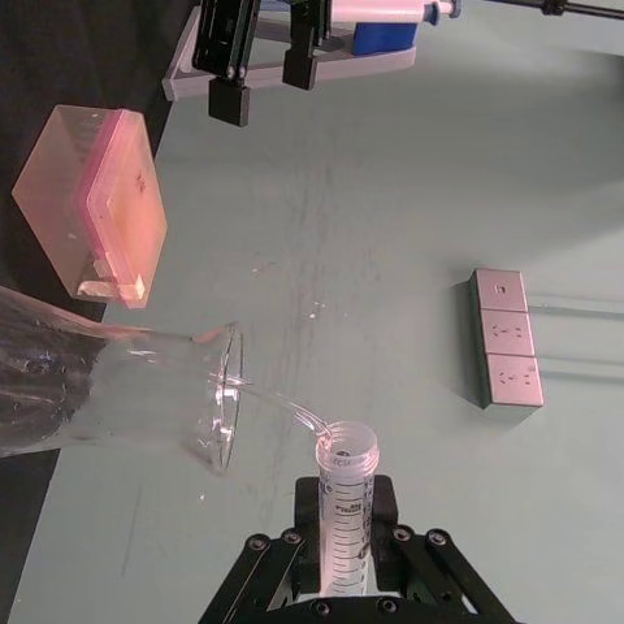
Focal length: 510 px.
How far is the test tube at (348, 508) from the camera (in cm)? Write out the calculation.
Actual size ~ 1.5 cm
Edges: (320, 508), (371, 508)
Size in the image = 371 - 320 = 51 px
Distance = focal length * actual size / size in the image = 510 * 1.5 / 51 = 15.0 cm
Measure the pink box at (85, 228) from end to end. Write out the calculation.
Actual size ~ 13.5 cm
Edges: (74, 297), (107, 109)
Size in the image = sqrt((107 - 74)**2 + (297 - 109)**2) = 191 px
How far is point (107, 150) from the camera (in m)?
0.31
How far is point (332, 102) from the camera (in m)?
1.18
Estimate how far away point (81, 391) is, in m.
0.14
